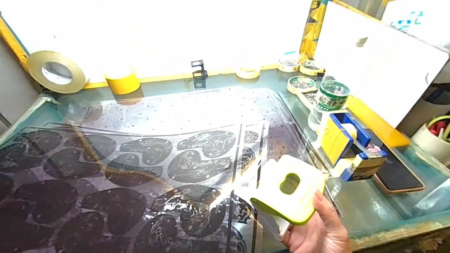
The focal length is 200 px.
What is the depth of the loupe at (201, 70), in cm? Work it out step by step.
Edges: (201, 59), (204, 77)
Real span ≈ 6.9 cm
Apparent span = √((204 − 201)² + (77 − 59)²) = 18 px
Distance = focal length × real span ÷ apparent span = 200 × 6.9 ÷ 18 = 76.7 cm
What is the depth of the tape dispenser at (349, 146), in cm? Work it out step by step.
Edges: (327, 116), (377, 170)
Real span ≈ 14.7 cm
Apparent span = √((377 − 327)² + (170 − 116)²) = 74 px
Distance = focal length × real span ÷ apparent span = 200 × 14.7 ÷ 74 = 39.7 cm
